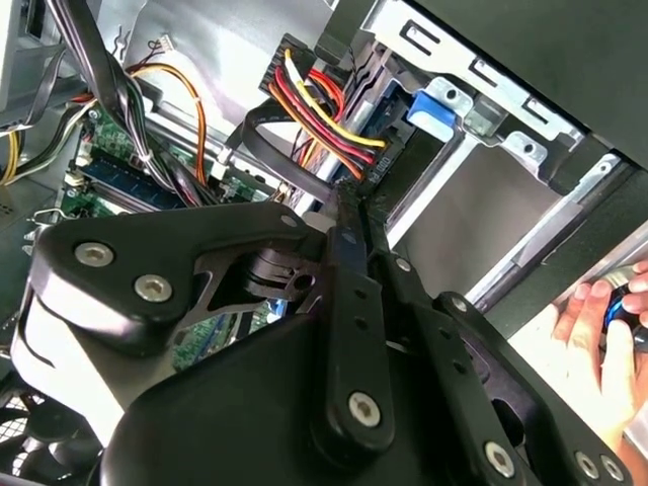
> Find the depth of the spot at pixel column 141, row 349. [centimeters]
I'd estimate 6.8cm.
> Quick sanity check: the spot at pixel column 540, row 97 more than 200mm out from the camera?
No.
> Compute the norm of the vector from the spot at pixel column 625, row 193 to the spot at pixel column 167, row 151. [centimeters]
Just about 23.1cm.
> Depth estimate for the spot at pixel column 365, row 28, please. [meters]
Approximately 0.120m.
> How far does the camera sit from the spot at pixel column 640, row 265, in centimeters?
About 33.7cm.
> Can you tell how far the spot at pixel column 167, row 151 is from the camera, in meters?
0.246m or so.
